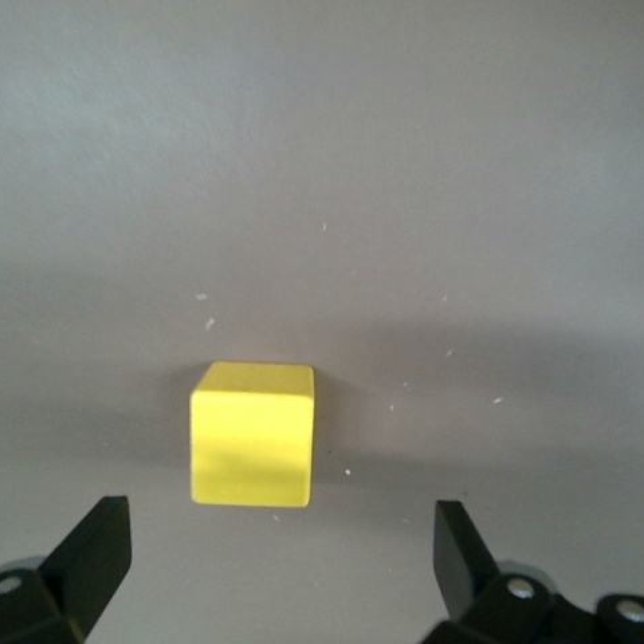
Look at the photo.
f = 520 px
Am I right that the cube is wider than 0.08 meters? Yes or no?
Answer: No
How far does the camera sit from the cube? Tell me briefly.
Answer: Estimated at 0.198 meters.
